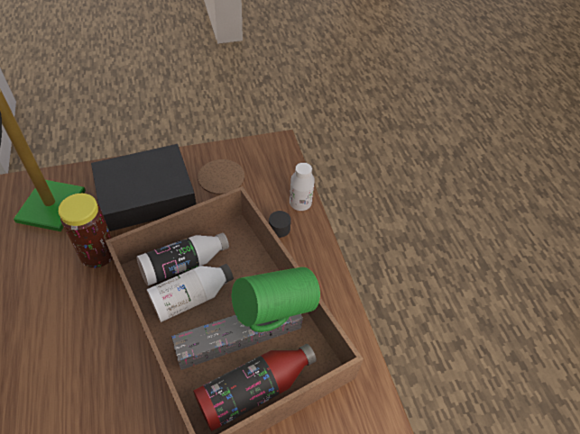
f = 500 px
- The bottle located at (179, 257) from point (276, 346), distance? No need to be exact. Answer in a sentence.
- In the real scene, the bottle located at (179, 257) and point (276, 346) are separated by 22 centimeters, point to point.
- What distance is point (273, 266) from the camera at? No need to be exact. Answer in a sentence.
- The distance between the lens and point (273, 266) is 91 centimeters.
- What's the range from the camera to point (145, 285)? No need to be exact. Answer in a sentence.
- Point (145, 285) appears at a camera distance of 87 centimeters.
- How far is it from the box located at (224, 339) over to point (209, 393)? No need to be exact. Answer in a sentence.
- Measured in 3D, the distance from the box located at (224, 339) to point (209, 393) is 10 centimeters.
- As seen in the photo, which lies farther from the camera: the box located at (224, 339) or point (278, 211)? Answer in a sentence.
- In terms of distance to the camera, between the box located at (224, 339) and point (278, 211) the larger belongs to point (278, 211).
